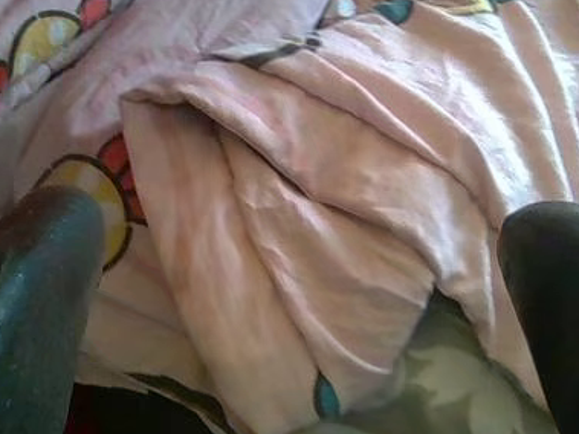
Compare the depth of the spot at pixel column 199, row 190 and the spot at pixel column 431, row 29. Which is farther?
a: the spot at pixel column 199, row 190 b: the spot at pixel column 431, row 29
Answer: b
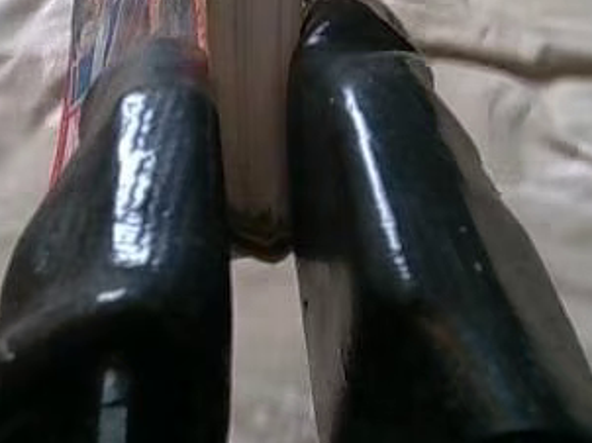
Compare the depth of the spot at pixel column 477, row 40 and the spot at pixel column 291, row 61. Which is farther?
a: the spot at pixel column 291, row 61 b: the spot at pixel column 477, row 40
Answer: b
